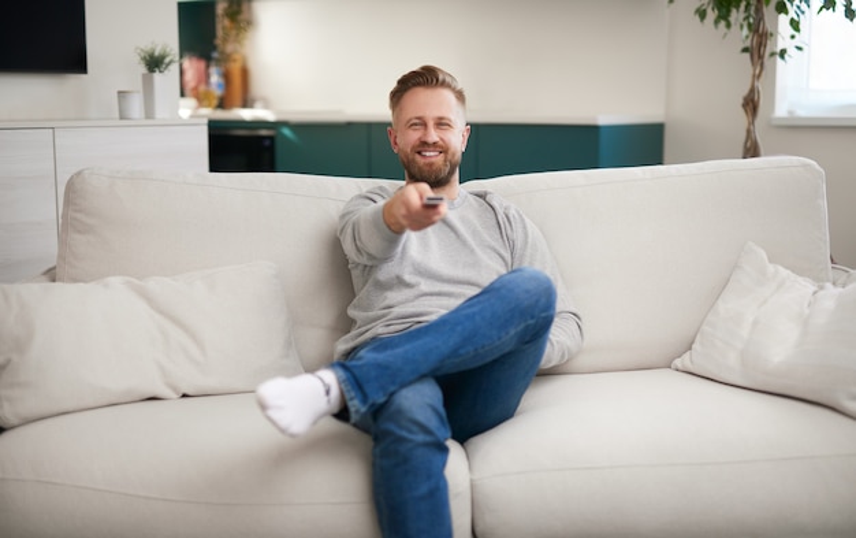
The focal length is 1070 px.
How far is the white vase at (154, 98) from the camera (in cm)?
486.3
